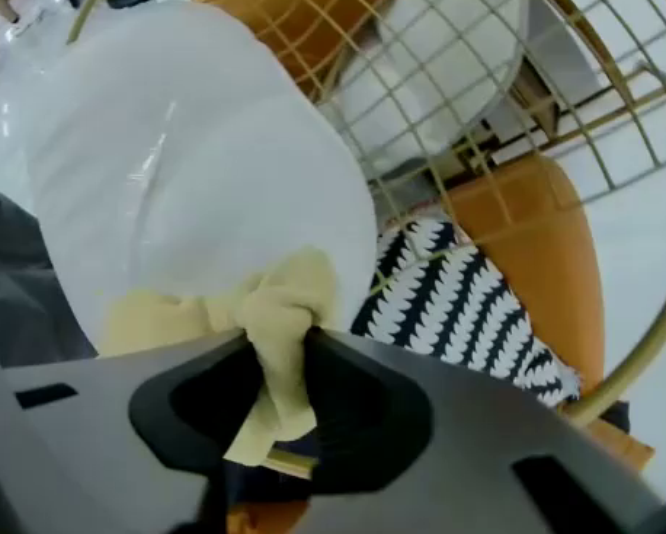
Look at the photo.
Out of the yellow cloth at (261, 306) and the white seat at (186, 143), which is closer in? the yellow cloth
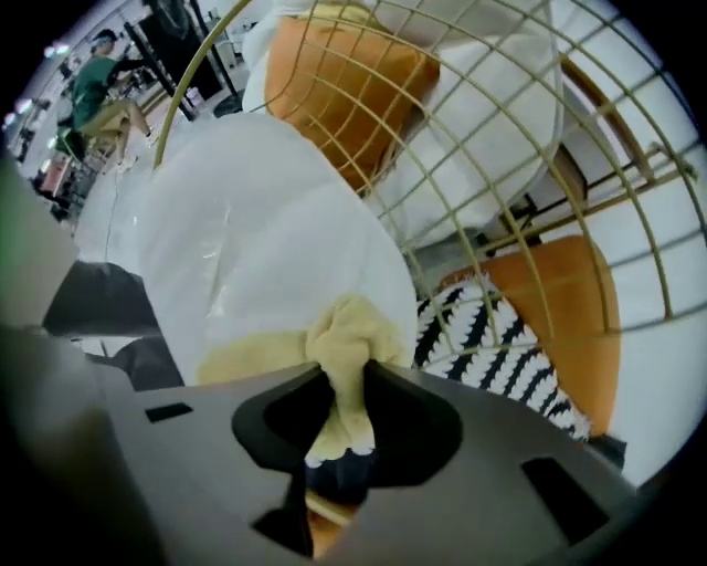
Out of pixel (236, 230) and pixel (419, 133), which is closer in? pixel (236, 230)
